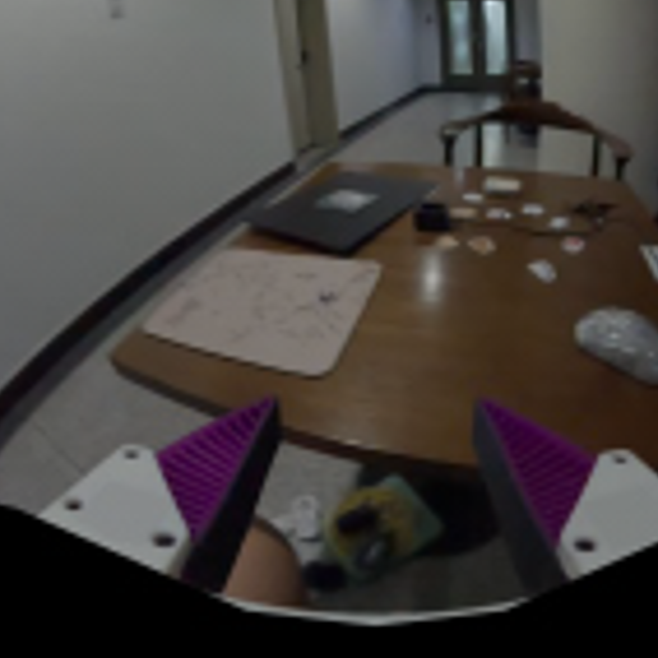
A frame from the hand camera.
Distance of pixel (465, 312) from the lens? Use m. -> About 0.437 m.
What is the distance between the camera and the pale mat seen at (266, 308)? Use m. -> About 0.496 m.
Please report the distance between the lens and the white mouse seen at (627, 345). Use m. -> About 0.312 m.
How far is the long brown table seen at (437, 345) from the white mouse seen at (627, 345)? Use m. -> About 0.196 m.
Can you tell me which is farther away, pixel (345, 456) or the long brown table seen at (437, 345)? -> The long brown table seen at (437, 345).
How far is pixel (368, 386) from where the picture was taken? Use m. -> About 0.378 m.
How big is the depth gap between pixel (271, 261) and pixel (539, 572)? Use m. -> About 0.510 m.
